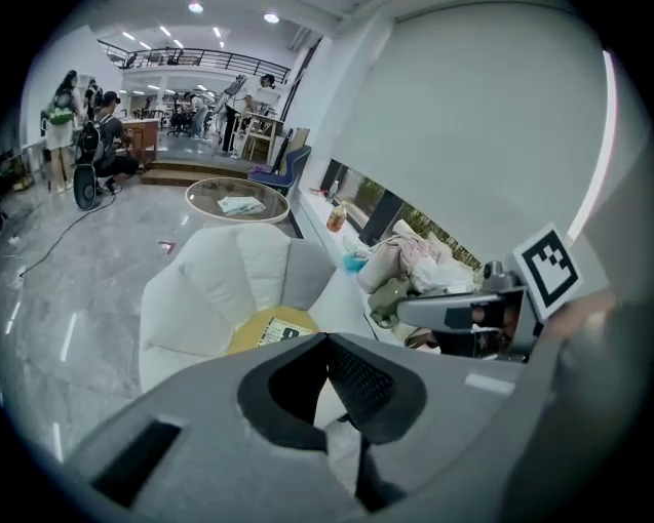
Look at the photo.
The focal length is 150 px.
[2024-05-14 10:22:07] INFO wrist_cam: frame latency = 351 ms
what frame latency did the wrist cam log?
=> 351 ms
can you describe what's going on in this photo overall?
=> it's a bright indoor space with a shiny grey floor, seen through a fisheye lens with a grey gripper up close. there's a padded armchair, a round table and a window ledge piled with cloth and other bits. a few people are in the background, near a raised area with desks and equipment.
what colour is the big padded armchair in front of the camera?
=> the armchair is mostly white.
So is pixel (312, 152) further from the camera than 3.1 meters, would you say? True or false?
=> false
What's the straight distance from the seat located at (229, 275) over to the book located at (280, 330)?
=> 0.269 meters
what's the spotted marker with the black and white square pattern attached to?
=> the gripper, on the right side
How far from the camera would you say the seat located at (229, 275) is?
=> 0.496 meters
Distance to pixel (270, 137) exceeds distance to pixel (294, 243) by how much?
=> 1.197 meters
